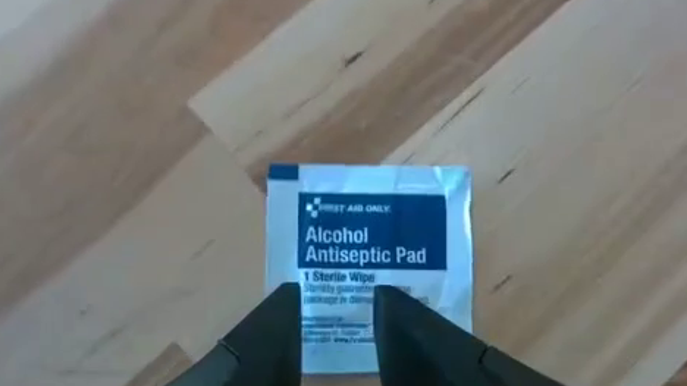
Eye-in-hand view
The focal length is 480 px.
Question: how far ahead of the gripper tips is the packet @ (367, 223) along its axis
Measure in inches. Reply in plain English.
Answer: In the gripper's forward direction, the gap from the tips to the packet @ (367, 223) measures 0.6 in.

